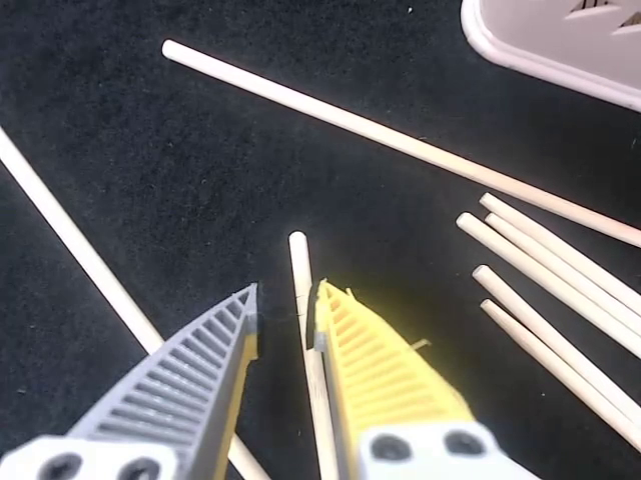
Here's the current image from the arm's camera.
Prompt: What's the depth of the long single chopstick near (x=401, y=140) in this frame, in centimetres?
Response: Roughly 15.9 centimeters from the viewpoint.

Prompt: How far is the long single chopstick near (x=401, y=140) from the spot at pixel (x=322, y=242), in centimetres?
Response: Somewhere around 4.6 centimeters.

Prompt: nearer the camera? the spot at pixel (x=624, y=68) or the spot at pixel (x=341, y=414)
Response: The spot at pixel (x=341, y=414) is nearer.

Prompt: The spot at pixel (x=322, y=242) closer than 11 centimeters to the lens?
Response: No

